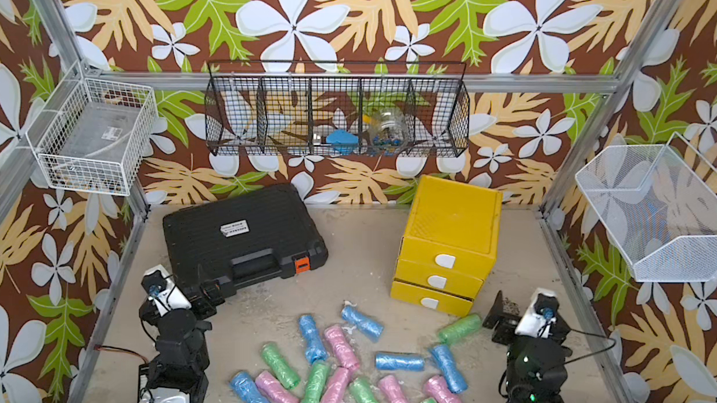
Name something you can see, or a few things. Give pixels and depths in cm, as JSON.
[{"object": "white mesh basket", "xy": [670, 214], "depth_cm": 83.0}]
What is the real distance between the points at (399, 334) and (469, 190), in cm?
36.5
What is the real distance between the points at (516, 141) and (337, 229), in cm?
52.3
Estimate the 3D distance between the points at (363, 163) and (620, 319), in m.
0.720
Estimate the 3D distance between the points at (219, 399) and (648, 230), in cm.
98.5
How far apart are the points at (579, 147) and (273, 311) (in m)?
0.882
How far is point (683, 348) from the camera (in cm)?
79.4
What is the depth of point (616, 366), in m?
0.985
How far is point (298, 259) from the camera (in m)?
1.037
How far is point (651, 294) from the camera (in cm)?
87.8
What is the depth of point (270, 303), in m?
1.037
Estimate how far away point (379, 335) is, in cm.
95.3
